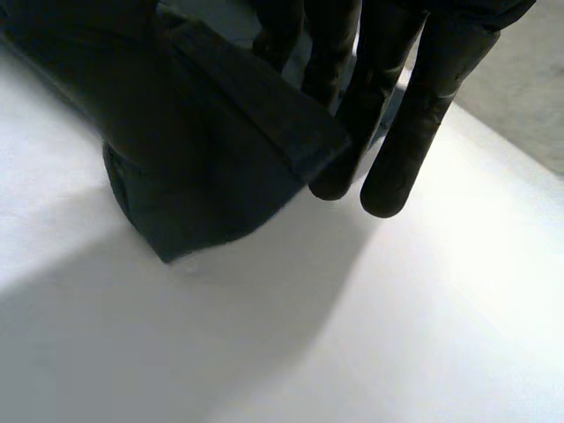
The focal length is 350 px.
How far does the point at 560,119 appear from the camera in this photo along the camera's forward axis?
484 millimetres

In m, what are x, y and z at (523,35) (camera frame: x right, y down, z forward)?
(0.333, -0.236, 0.469)

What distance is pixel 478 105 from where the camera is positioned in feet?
1.731

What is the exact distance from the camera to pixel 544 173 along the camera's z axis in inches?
19.15

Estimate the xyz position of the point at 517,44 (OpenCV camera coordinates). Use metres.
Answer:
(0.331, -0.227, 0.476)

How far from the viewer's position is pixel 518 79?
49.1cm

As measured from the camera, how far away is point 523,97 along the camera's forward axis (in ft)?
1.626

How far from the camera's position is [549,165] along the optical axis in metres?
0.512

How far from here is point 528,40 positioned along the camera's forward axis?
1.538 ft

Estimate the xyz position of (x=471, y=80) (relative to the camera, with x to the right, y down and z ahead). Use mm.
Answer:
(291, -193, 519)

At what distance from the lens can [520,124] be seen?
1.674 ft

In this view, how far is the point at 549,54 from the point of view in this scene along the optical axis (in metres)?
0.464
